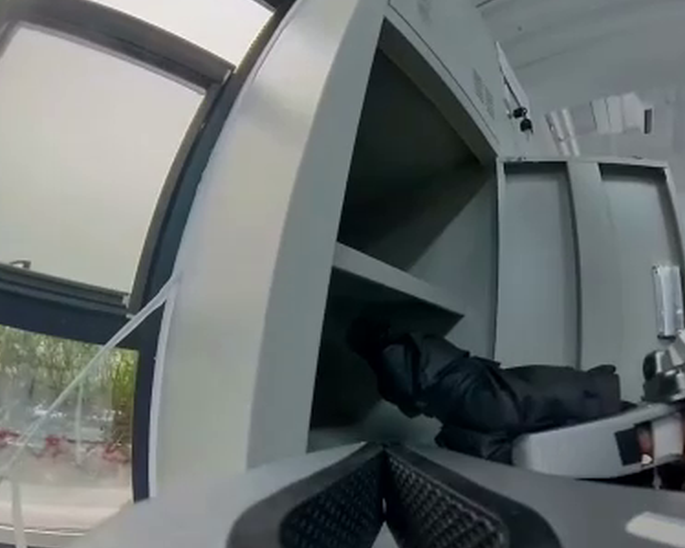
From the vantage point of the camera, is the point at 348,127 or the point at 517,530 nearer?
the point at 517,530

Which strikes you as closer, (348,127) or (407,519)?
(407,519)

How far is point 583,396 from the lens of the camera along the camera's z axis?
122 millimetres

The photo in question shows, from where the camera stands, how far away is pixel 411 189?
497 millimetres

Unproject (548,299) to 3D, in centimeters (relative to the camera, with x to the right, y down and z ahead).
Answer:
(24.3, 2.5, 27.2)

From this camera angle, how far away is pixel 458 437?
0.16 meters

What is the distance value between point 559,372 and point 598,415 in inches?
1.47

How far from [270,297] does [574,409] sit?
185mm

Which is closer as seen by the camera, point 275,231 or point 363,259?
point 275,231

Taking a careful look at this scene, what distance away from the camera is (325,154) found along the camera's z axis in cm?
14.7

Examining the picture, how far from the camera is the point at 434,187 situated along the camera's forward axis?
17.72 inches

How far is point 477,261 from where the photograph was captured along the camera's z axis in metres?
0.35

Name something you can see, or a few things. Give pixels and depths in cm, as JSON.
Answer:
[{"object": "umbrella", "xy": [500, 393], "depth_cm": 15.0}]

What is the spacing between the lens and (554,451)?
0.10 metres

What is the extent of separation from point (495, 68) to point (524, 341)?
535 mm

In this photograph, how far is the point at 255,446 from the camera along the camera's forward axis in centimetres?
10.2

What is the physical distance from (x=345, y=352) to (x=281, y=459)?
40.5 cm

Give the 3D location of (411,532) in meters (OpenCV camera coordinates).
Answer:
(0.022, 0.092, 0.072)
